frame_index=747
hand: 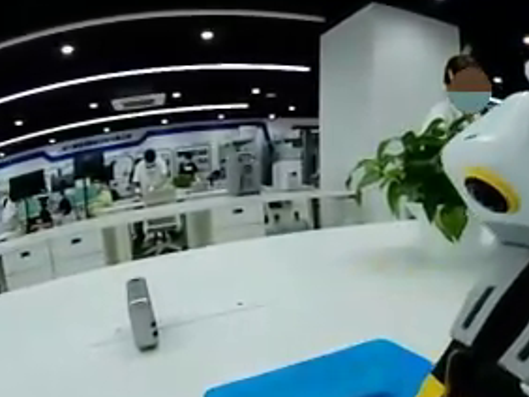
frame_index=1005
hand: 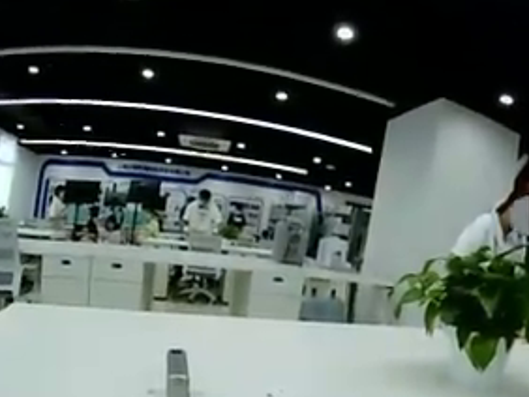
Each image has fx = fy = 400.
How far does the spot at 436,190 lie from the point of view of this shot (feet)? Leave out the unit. 9.8
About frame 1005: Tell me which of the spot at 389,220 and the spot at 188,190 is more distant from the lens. spot at 188,190
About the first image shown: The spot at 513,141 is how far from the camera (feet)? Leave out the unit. 0.4
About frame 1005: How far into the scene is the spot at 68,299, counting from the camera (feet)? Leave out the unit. 8.1
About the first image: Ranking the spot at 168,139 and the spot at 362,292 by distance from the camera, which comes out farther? spot at 168,139
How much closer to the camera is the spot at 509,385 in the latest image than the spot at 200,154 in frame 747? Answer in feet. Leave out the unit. 15.8
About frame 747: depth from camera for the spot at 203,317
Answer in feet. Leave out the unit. 1.9
